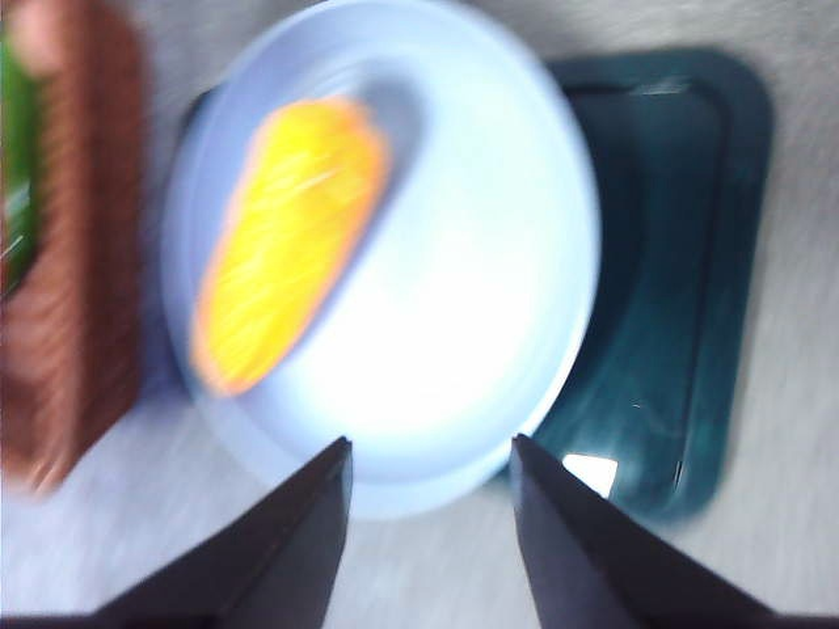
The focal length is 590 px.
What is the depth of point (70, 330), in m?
0.277
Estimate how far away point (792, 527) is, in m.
0.186
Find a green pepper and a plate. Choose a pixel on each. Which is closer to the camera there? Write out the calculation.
Green pepper: at (19, 144), depth: about 33.7 cm
Plate: at (438, 353), depth: about 24.2 cm
Depths: 24.2 < 33.7
Answer: plate
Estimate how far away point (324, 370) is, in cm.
27.2
